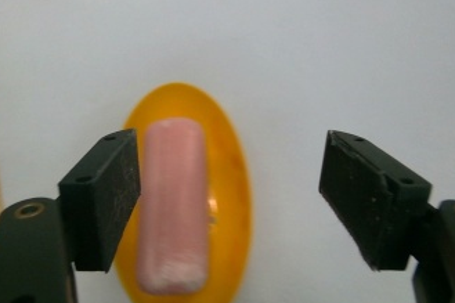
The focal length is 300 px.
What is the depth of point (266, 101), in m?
0.237
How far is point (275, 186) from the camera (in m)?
0.214
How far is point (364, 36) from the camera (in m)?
0.269
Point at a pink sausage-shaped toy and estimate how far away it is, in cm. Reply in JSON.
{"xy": [172, 264], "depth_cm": 12.2}
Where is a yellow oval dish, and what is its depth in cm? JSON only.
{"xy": [176, 100], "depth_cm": 17.4}
